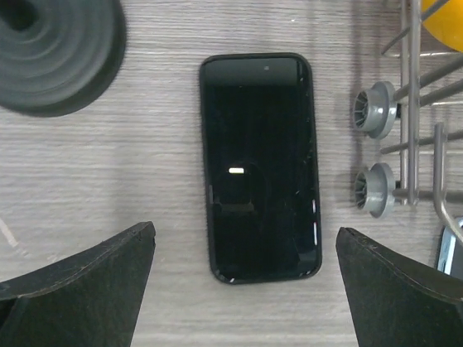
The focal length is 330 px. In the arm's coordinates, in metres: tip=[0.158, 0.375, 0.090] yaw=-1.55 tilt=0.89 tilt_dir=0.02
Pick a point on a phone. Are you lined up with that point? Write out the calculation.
Phone: pixel (258, 95)
Going straight down, the gripper lands at: (245, 226)
Offset right in the picture ~ 0.007 m
Offset up in the picture ~ 0.087 m
Picture right, in the arm's axes = (cos(yaw), sin(yaw)) = (cos(-1.55), sin(-1.55)) = (0.021, -1.000)
Picture up, in the arm's axes = (-sin(yaw), cos(yaw)) = (1.000, 0.021)
Move = offset right * picture right + offset up * picture up = 0.007 * (0.021, -1.000) + 0.087 * (1.000, 0.021) = (0.087, -0.005) m
New position = tip + move = (0.158, 0.375) + (0.087, -0.005) = (0.245, 0.370) m
Length of the move = sqrt(0.087**2 + (-0.005)**2) = 0.087 m
Lined up (within 0.02 m)? 0.087 >= 0.02, so no
